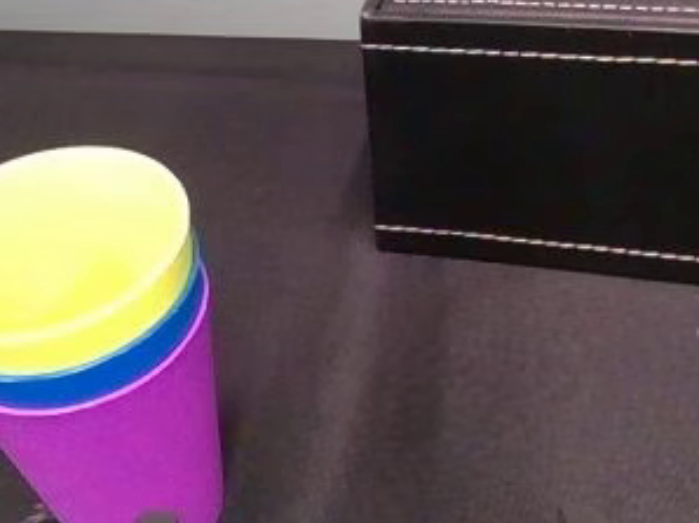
I want to know how far point (62,45) is from the camera.
Point (62,45) sits about 47.6 centimeters away.
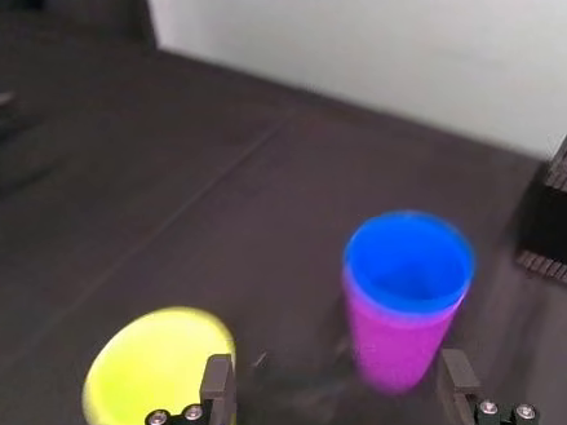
I want to know how far point (465,171) is from the camera.
Point (465,171) sits about 45.8 centimeters away.
